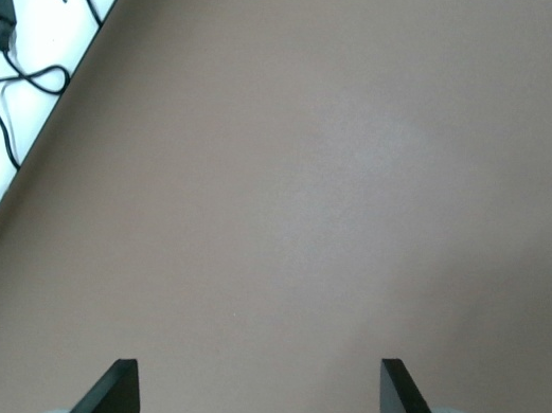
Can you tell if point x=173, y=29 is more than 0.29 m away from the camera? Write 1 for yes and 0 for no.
1
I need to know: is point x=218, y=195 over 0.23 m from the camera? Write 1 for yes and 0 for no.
1
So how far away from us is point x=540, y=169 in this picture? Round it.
0.36 m.
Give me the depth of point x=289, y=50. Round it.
0.44 m.
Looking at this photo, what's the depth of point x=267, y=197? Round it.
0.44 m.
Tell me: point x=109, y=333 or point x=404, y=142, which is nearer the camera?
Point x=404, y=142.
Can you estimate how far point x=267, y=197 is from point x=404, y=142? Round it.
0.15 m.
